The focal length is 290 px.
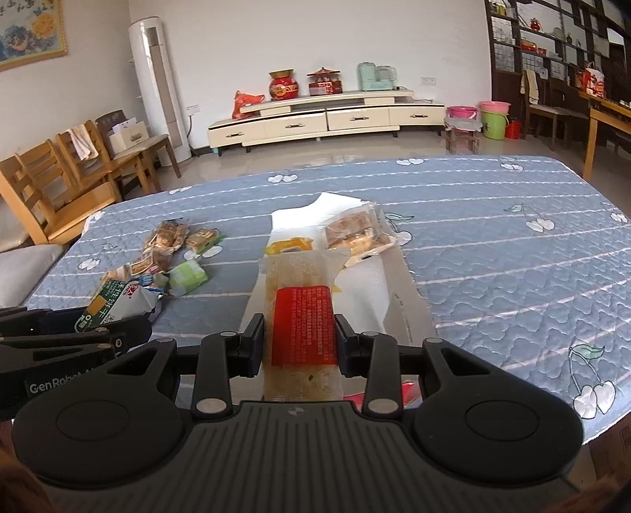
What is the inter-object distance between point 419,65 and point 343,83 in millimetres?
794

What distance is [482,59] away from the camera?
2.098 meters

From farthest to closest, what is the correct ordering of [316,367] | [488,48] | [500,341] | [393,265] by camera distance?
[488,48] > [393,265] > [500,341] > [316,367]

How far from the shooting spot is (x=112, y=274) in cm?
36.6

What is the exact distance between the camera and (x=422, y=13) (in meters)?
1.949

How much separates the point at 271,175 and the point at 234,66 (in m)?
2.478

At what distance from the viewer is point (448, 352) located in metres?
0.077

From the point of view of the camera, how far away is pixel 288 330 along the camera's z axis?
124mm

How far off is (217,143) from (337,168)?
242.0 centimetres

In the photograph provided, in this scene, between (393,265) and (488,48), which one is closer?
(393,265)

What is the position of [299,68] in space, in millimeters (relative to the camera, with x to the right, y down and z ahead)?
(3, -1722, 2414)

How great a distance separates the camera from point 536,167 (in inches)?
20.95

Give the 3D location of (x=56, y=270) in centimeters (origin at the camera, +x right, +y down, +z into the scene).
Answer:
(-53.8, 4.7, 48.4)

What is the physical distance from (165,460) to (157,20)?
3.417 metres

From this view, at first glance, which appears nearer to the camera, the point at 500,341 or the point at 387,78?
the point at 500,341

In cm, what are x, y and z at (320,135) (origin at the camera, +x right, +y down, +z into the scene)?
(19.3, -103.3, 254.0)

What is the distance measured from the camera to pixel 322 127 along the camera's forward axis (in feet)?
8.200

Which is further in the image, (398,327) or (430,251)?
(430,251)

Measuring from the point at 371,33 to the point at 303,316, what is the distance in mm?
2964

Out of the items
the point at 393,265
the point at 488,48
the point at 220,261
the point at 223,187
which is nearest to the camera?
the point at 393,265

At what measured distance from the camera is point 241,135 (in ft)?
8.581

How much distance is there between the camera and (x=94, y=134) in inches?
71.74

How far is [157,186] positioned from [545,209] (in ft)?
8.209
